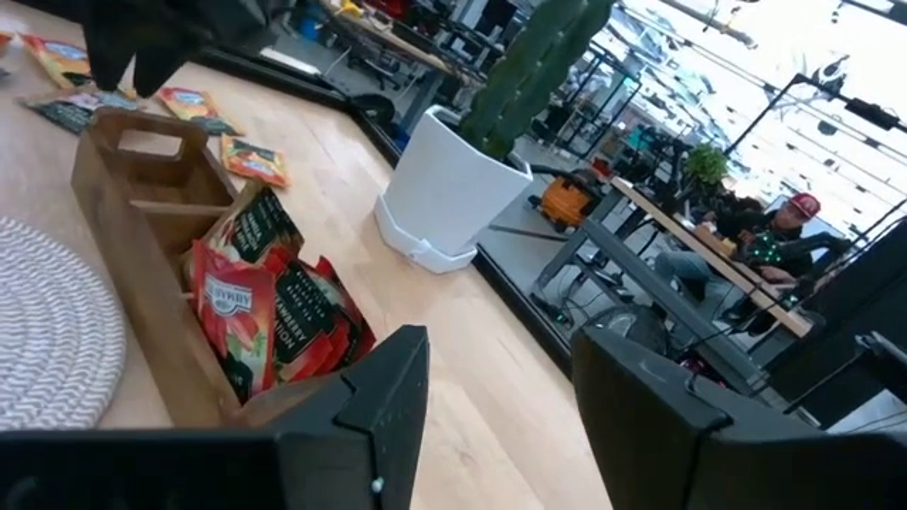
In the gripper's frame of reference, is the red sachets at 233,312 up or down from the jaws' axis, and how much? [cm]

4 cm down

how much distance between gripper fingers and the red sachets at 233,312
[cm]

15 cm

